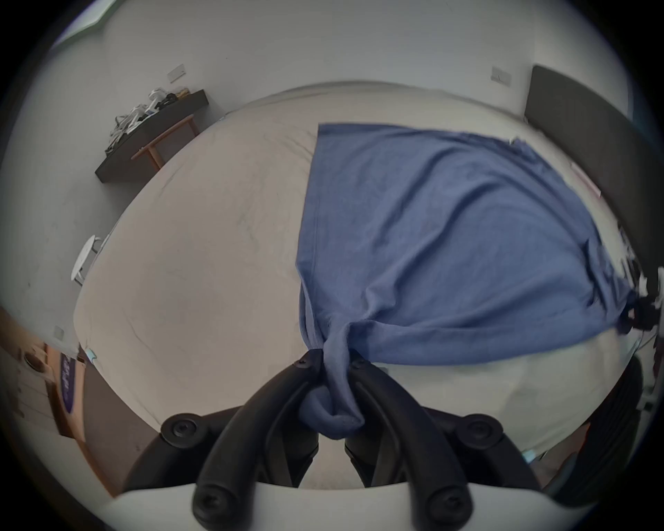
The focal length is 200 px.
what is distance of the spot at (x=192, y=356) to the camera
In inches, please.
5.9 inches
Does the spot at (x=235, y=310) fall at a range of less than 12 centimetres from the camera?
Nope
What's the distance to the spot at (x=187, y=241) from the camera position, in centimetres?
23.8 centimetres
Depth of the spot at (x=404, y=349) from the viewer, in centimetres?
12.8 centimetres
